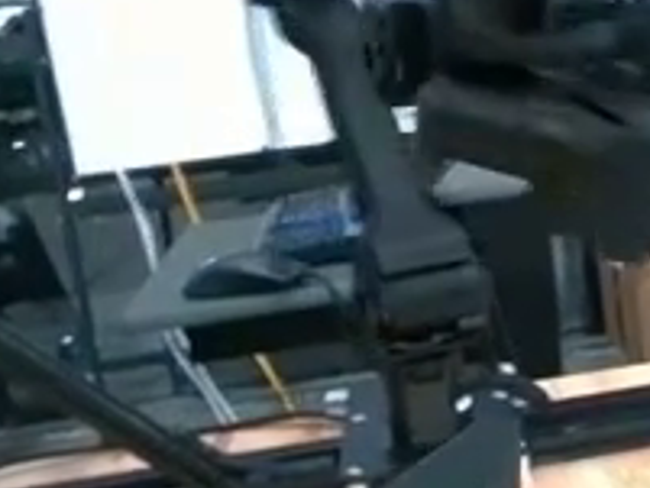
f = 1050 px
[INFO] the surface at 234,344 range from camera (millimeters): 1093
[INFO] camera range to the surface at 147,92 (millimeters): 3232
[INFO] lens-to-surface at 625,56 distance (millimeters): 494
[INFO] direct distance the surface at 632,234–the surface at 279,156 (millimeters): 2746
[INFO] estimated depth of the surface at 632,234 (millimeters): 503
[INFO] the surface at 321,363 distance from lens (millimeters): 1101
